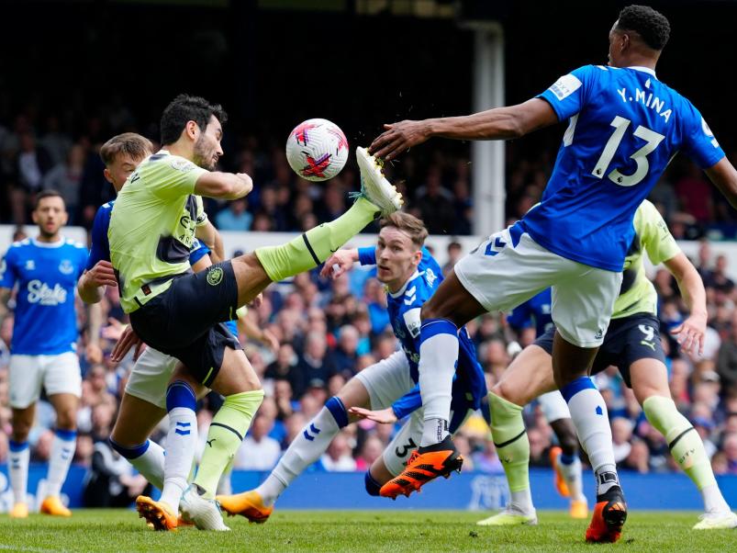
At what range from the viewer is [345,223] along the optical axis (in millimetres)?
6590

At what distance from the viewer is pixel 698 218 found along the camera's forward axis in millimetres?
19103

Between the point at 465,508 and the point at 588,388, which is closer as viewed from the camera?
the point at 588,388

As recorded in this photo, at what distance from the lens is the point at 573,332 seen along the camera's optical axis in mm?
6529

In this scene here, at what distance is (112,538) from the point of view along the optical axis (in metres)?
6.33

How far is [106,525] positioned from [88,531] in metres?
0.68

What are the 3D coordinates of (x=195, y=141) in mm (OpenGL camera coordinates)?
(-939, 737, -6948)

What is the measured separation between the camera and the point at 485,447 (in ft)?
46.8

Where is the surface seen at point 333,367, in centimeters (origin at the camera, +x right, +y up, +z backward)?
(-40, -105, -1465)

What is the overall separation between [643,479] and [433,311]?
8.08 m

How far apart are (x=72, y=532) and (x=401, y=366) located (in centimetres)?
257

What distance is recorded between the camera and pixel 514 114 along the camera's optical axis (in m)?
5.85

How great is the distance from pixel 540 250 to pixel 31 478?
24.9 feet

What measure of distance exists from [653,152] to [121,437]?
11.5ft

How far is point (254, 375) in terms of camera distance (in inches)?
284

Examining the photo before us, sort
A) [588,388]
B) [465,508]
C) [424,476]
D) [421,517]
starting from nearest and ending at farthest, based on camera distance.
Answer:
[424,476] < [588,388] < [421,517] < [465,508]

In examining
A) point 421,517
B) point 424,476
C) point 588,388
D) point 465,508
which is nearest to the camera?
point 424,476

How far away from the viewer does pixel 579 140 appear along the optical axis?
20.4ft

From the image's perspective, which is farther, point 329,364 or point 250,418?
point 329,364

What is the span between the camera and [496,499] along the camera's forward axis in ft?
44.3

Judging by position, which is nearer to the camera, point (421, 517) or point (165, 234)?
point (165, 234)

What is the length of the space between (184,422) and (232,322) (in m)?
0.99

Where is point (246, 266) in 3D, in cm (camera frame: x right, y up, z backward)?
(-63, 5, -658)
